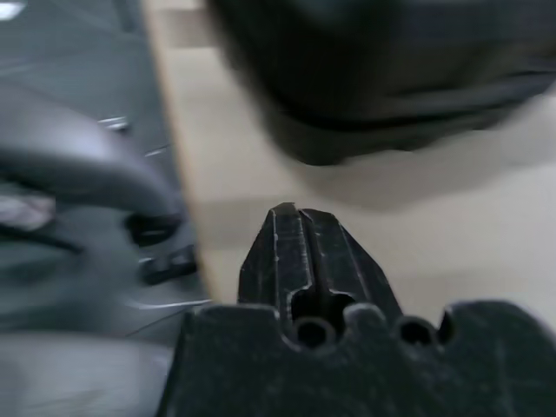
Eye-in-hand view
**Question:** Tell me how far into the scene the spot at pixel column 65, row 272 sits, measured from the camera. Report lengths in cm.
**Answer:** approximately 80.6 cm

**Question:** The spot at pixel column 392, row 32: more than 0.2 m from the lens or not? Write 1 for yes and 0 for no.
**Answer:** 0

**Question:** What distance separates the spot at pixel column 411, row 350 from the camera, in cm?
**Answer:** approximately 5.3 cm

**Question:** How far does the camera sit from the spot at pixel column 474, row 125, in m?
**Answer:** approximately 0.144 m

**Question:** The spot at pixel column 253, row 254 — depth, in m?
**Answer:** approximately 0.077 m

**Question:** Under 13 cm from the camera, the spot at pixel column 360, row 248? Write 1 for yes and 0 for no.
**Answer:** 1

